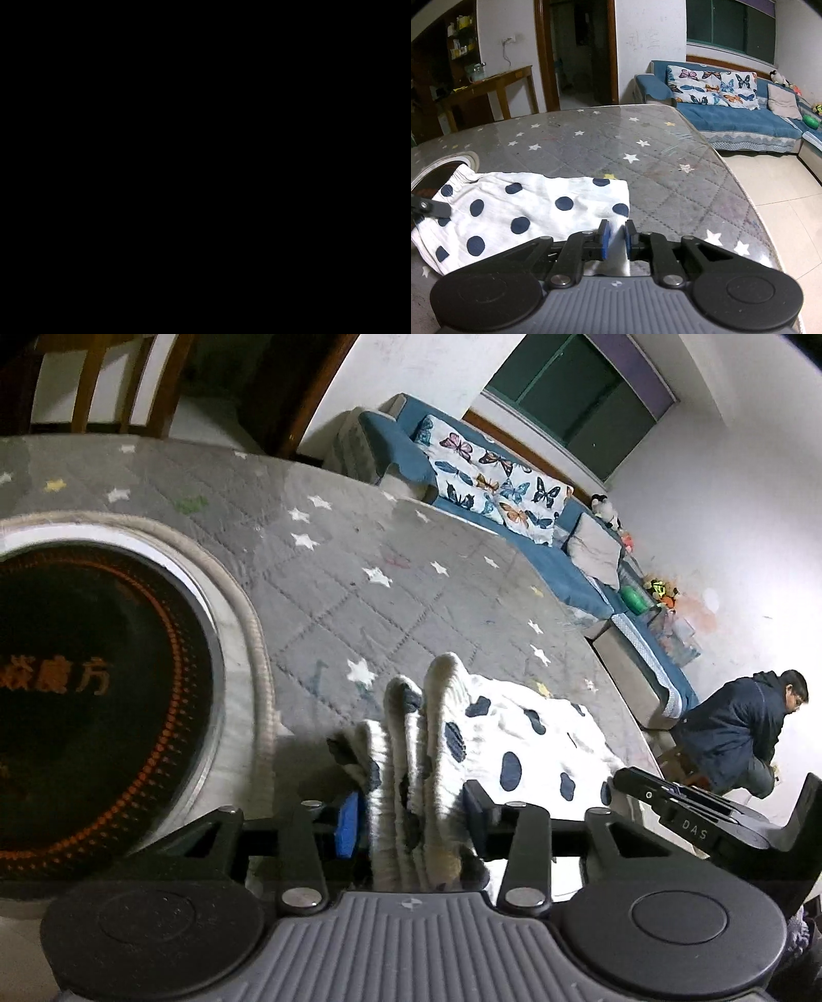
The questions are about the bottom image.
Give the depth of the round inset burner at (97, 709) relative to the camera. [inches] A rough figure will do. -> 6
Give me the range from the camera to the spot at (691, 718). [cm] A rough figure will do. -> 174
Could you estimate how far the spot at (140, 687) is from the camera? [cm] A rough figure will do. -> 17
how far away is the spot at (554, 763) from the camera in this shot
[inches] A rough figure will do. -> 10
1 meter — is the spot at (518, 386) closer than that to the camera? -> no
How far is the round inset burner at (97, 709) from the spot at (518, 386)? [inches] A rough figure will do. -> 128
